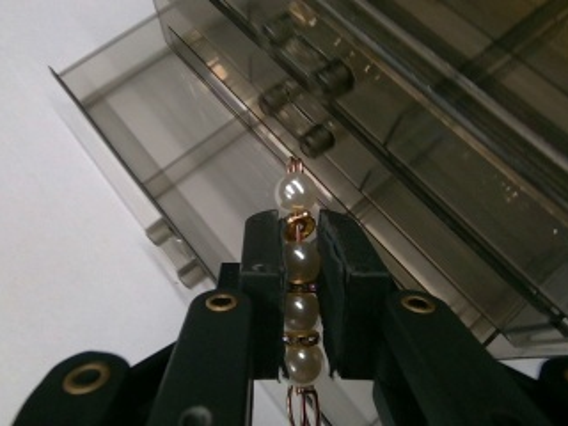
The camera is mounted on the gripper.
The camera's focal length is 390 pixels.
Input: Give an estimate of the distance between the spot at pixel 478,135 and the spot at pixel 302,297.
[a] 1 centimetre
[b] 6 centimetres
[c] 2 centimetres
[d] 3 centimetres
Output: [b]
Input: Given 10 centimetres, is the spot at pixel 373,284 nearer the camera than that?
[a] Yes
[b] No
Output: [a]
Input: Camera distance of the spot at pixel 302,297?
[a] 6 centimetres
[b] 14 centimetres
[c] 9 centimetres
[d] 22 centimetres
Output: [c]
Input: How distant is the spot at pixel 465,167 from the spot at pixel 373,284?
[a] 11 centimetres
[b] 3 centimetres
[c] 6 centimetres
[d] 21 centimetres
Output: [c]
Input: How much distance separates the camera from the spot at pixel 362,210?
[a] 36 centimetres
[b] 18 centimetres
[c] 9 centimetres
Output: [b]
